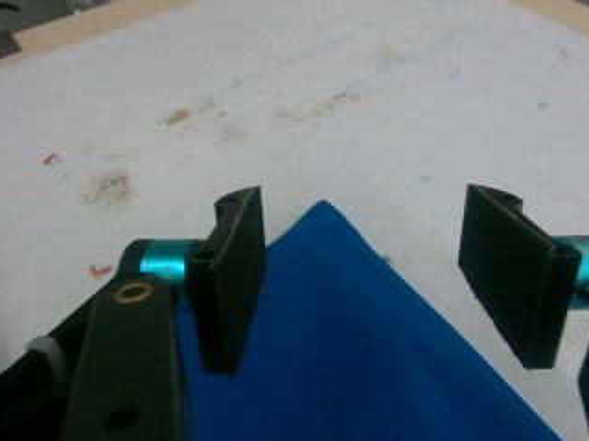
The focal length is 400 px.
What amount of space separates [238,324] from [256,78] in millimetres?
234

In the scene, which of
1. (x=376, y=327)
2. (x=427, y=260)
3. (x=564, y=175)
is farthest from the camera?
(x=564, y=175)

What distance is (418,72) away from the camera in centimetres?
27.3

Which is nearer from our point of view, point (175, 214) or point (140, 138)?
point (175, 214)

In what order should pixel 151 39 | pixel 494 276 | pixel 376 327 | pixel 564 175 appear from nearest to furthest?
pixel 494 276 < pixel 376 327 < pixel 564 175 < pixel 151 39

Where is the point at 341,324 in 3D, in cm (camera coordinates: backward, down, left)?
(-16.3, 4.3, -1.9)

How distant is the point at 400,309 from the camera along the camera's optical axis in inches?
6.46

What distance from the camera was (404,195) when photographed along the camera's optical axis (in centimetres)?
20.9

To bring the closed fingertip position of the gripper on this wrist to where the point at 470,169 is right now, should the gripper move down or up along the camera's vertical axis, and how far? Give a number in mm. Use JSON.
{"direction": "up", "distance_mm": 34}

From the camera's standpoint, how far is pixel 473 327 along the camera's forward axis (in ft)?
0.536

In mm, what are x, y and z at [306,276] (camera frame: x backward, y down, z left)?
(-177, 25, -6)

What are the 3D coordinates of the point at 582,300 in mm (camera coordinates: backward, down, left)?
(-74, 16, -56)

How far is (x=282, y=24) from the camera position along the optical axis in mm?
328

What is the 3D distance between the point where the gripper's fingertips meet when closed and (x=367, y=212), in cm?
9.7

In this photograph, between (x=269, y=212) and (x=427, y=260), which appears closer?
(x=427, y=260)

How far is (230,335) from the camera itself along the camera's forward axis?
8.1 centimetres

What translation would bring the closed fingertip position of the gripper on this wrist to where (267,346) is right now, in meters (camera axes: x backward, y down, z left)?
(-0.049, 0.044, 0.027)

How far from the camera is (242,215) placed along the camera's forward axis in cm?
9.6

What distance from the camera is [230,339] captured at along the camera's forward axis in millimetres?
81

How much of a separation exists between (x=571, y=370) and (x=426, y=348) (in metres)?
0.057

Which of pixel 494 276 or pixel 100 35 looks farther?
pixel 100 35

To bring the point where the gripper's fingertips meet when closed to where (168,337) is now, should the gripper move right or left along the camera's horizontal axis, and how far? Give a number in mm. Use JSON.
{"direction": "left", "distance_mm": 36}

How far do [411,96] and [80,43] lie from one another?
27.0 cm

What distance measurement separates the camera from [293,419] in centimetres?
14.7

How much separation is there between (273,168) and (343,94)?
7.8 cm

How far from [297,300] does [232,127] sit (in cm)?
13.1

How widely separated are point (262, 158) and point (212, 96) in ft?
0.241
